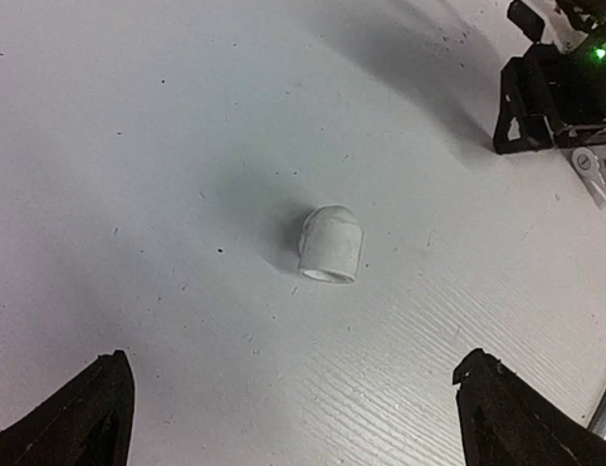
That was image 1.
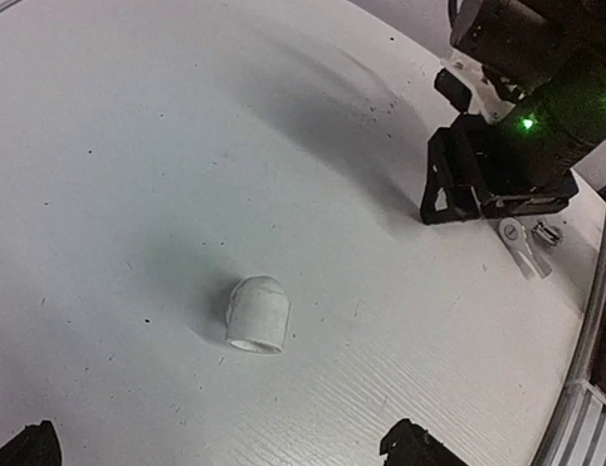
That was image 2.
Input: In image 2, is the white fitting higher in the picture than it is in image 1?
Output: no
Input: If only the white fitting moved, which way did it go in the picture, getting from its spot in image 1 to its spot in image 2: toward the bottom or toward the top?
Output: toward the bottom
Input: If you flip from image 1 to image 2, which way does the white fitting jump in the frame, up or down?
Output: down
